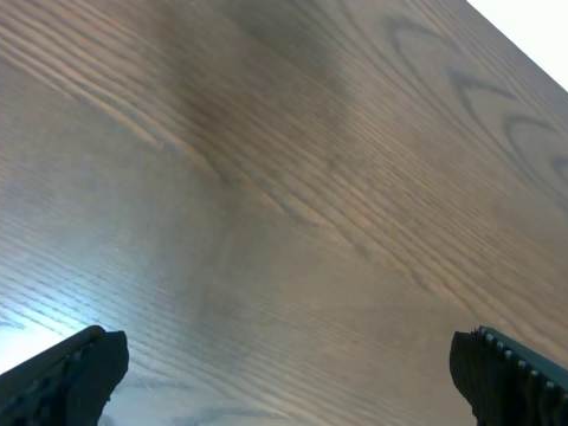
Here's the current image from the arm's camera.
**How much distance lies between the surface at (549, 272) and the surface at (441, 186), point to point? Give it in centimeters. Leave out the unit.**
21.8

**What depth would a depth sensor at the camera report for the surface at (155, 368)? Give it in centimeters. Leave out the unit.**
34.3

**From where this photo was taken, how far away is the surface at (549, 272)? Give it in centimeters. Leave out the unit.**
51.7

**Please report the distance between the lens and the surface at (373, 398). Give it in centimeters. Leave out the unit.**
41.8

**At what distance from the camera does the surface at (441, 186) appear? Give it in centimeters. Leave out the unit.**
45.6

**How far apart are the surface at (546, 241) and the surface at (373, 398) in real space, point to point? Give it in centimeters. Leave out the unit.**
32.4

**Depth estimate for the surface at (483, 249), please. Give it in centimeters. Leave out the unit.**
47.7

